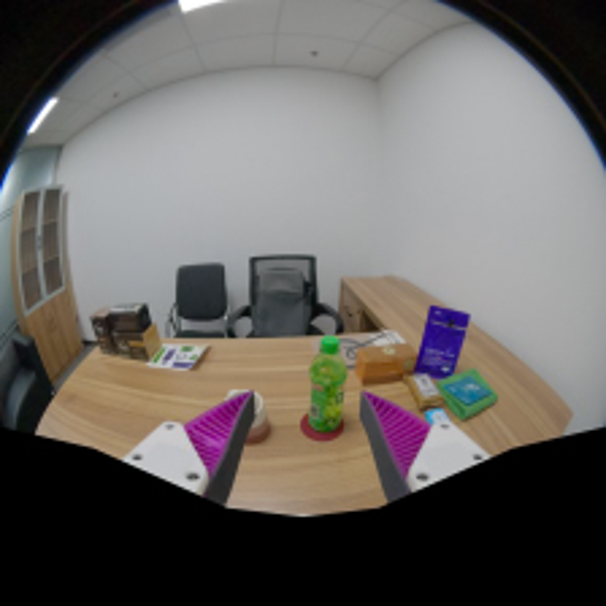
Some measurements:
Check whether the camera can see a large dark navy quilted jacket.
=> no
What's the distance from my viewpoint to the light wooden tabletop located at (x=136, y=401) in centimeters?
=> approximately 43.5 centimetres
Estimate the distance from the camera to point (x=231, y=231). I need it in centimeters.
=> approximately 163.4 centimetres
